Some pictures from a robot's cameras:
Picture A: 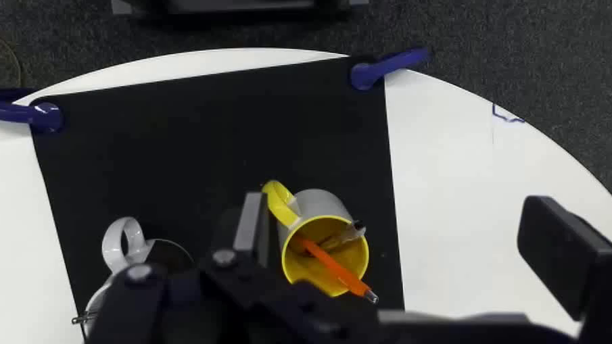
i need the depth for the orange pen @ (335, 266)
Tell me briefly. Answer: Approximately 461 mm.
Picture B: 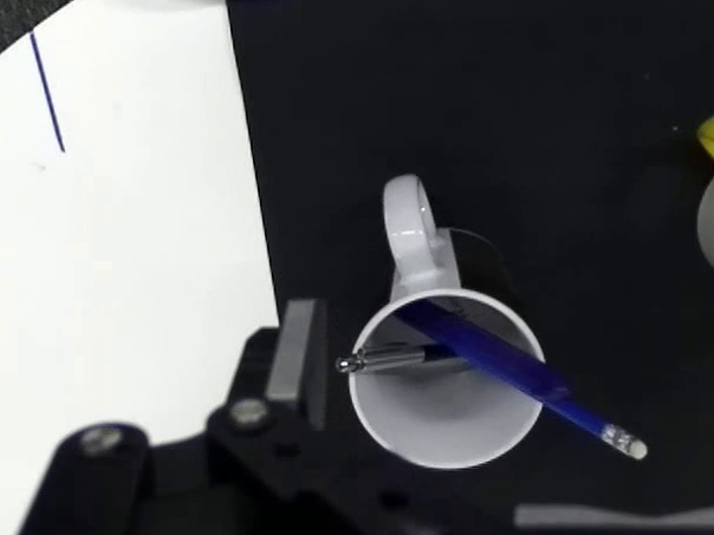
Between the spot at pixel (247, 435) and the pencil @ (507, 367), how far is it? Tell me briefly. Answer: Looks like 268 mm.
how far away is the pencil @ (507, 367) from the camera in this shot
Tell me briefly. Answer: Roughly 368 mm from the viewpoint.
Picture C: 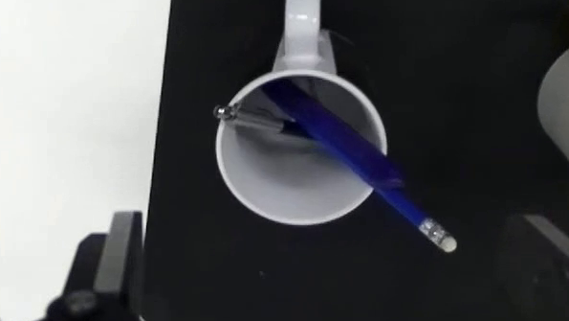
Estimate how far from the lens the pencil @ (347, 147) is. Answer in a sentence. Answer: I'd say 348 mm.
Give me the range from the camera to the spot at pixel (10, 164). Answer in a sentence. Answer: That's 490 mm.
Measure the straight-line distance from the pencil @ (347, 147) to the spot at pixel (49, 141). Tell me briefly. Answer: Roughly 239 mm.
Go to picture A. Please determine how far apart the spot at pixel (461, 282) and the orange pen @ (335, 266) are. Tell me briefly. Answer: Estimated: 199 mm.
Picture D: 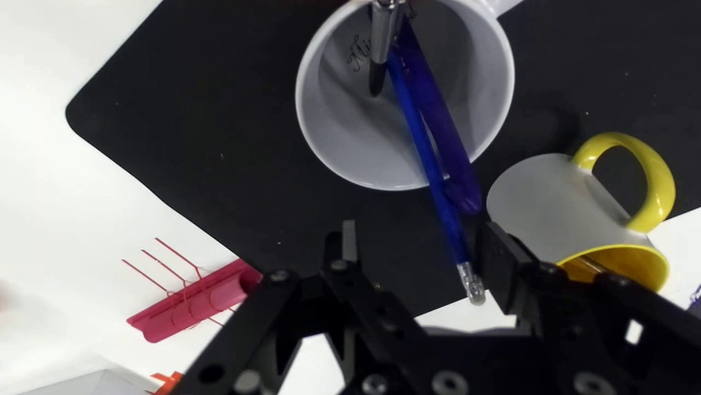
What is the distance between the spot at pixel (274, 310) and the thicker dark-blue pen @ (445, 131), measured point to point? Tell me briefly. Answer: Best guess: 103 mm.
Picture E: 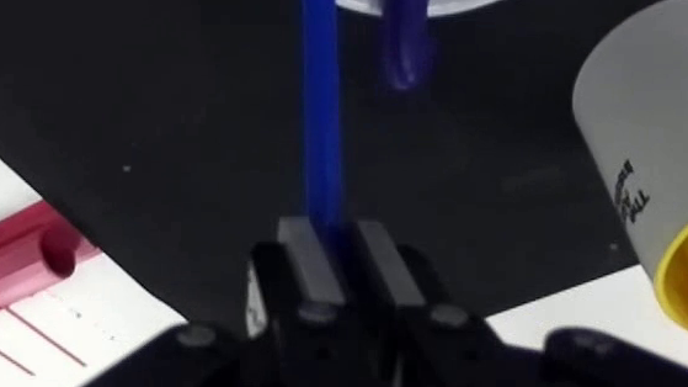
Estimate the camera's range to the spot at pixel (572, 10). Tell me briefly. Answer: Approximately 340 mm.
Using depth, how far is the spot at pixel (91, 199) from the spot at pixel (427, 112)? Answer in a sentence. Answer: That's roughly 152 mm.
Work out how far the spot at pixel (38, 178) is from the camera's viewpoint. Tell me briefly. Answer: Looks like 384 mm.
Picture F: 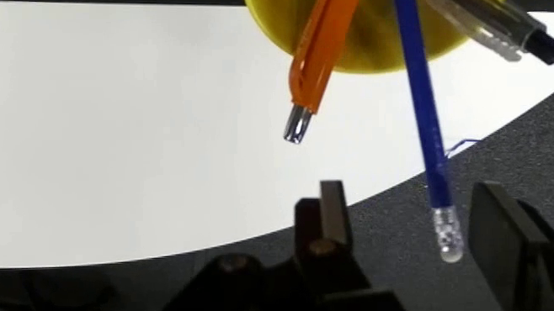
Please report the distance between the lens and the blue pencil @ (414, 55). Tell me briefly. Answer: Roughly 167 mm.
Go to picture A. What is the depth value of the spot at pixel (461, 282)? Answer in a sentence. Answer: I'd estimate 580 mm.
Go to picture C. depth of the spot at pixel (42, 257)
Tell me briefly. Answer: Approximately 519 mm.
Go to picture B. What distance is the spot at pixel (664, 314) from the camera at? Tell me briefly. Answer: Estimated at 457 mm.
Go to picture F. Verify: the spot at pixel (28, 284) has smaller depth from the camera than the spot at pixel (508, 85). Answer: No
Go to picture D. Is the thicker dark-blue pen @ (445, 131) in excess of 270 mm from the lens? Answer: No
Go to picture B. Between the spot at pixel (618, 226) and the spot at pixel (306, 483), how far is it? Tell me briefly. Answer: Close to 372 mm.
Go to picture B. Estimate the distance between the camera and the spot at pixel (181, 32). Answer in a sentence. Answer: Its depth is about 453 mm.
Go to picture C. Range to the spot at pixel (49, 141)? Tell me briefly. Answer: 482 mm.
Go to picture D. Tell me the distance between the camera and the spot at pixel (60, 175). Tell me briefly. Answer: About 317 mm.
